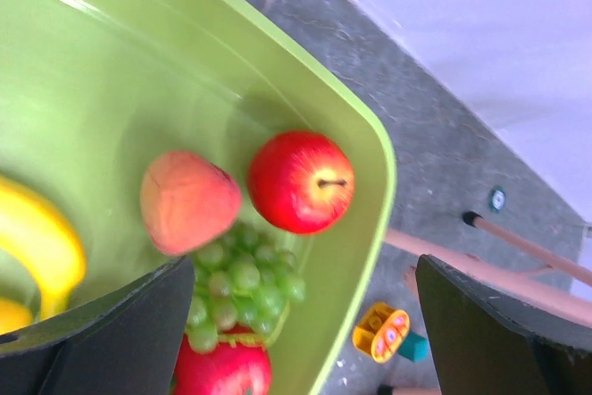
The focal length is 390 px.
Q: Would pushing the peach at x=188, y=191 toward the gripper mean moving it rightward in the camera's view?
A: yes
Q: If the photo were rotated 90 degrees counterclockwise, would the peach at x=188, y=191 appear above or below the glossy red apple at x=302, y=183?
A: below
